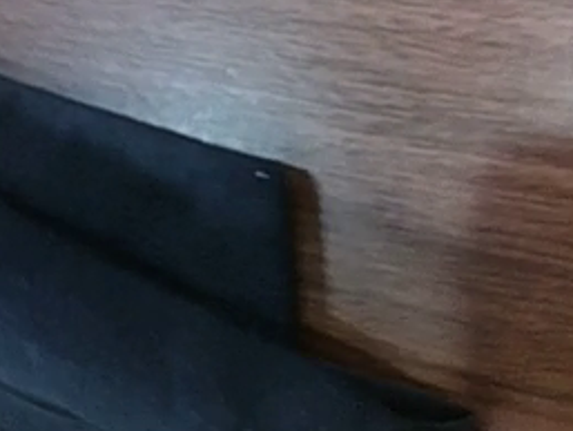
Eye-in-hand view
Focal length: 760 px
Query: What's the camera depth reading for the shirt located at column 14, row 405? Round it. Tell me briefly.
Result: Estimated at 14 cm.
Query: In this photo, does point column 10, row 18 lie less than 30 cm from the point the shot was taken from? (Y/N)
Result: Y.
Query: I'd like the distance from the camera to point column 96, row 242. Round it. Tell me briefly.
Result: Point column 96, row 242 sits about 15 cm away.
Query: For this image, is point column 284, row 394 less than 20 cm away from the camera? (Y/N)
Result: Y.
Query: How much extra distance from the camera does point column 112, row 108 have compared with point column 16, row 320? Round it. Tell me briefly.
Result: 4 cm, approximately.
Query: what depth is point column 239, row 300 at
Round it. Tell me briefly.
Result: Depth: 15 cm.
